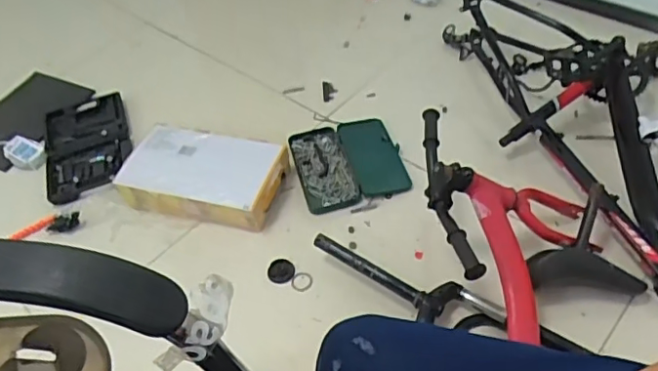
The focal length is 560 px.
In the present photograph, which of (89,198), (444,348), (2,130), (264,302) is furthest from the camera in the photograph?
(2,130)

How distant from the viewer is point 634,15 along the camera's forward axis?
142.9 centimetres

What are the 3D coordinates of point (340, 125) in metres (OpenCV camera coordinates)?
(0.028, -0.151, 1.410)

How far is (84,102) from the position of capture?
147.9 cm

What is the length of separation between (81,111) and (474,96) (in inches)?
40.24

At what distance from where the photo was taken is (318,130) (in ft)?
4.541

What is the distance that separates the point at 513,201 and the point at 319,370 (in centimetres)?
61.9

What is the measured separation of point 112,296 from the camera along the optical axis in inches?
15.52

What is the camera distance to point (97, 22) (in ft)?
5.781

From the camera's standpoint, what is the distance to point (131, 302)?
1.307 ft

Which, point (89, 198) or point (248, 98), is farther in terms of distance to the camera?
point (248, 98)

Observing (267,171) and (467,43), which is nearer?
(267,171)

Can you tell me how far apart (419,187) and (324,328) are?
1.209 ft

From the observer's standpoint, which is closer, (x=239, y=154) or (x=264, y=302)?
(x=264, y=302)

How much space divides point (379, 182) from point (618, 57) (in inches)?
24.13

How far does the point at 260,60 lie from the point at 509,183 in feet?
2.370

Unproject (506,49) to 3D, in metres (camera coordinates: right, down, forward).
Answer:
(0.460, -0.354, 1.454)

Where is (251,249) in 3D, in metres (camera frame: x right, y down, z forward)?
(-0.165, 0.136, 1.187)

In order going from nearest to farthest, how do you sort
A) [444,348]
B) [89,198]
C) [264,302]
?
[444,348]
[264,302]
[89,198]

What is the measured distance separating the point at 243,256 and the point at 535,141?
0.693 meters

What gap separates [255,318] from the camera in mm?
1102

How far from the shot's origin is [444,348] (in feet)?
1.599

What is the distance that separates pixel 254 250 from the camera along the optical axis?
1187 mm
